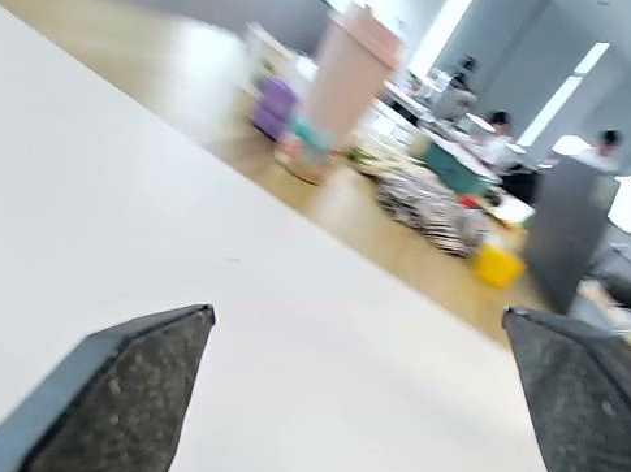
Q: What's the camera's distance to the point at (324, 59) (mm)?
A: 462 millimeters
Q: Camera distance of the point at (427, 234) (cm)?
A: 61 centimeters
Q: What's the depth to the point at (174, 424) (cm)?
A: 8 centimeters
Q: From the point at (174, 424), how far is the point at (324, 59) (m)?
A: 0.45 meters
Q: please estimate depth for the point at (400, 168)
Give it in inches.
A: 28 inches
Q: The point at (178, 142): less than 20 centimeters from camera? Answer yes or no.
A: no
